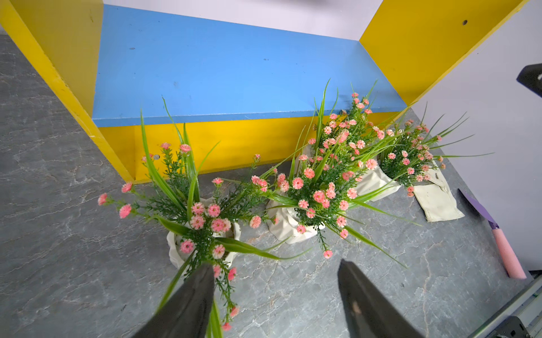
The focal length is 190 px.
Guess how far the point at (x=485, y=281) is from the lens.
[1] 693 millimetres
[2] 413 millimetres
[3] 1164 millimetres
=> [2]
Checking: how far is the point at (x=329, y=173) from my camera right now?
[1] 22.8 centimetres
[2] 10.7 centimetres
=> [1]
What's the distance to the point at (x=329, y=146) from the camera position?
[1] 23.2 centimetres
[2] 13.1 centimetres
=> [1]
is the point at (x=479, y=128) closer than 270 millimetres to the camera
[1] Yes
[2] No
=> [2]
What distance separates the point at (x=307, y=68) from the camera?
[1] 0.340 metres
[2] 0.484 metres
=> [1]
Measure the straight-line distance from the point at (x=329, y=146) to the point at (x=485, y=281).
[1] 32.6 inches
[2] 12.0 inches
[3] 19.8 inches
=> [3]
